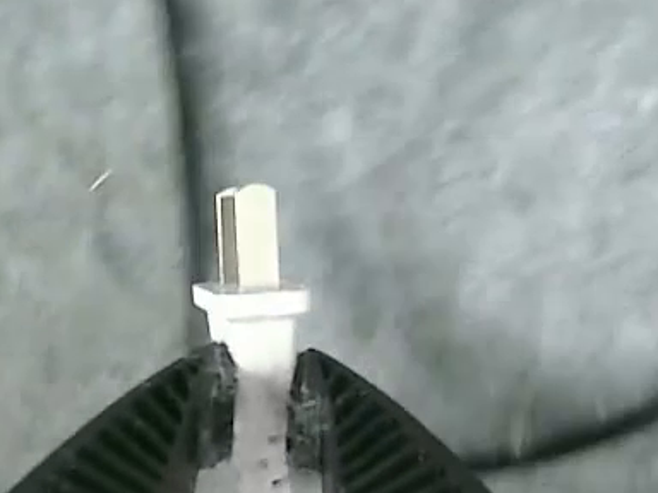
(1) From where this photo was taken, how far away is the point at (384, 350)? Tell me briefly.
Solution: Roughly 16.7 cm from the viewpoint.
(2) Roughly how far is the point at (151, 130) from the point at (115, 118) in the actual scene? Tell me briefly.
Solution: 0.8 cm
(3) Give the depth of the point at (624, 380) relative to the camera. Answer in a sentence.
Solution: That's 15.9 cm.
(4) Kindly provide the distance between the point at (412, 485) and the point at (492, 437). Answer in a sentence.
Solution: That's roughly 8.0 cm.
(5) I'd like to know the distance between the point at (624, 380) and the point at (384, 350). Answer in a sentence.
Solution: It comes to 4.9 cm.
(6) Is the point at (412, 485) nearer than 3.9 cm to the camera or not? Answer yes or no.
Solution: No.
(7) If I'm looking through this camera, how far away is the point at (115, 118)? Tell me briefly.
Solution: Looks like 15.6 cm.
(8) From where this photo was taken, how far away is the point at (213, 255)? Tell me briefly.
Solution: Close to 16.5 cm.
